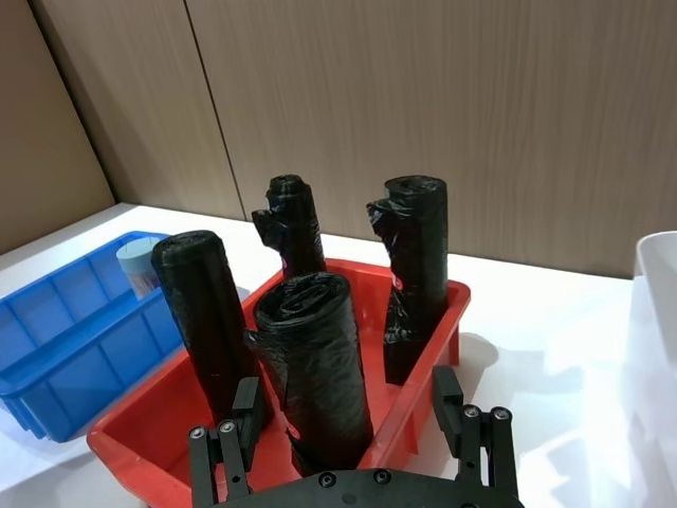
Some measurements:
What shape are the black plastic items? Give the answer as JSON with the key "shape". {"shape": "cylindrical"}
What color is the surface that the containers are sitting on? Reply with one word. White
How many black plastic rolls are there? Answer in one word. Four
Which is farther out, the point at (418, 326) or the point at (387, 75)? the point at (387, 75)
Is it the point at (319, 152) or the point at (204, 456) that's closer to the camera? the point at (204, 456)
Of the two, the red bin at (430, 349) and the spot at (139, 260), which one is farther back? the spot at (139, 260)
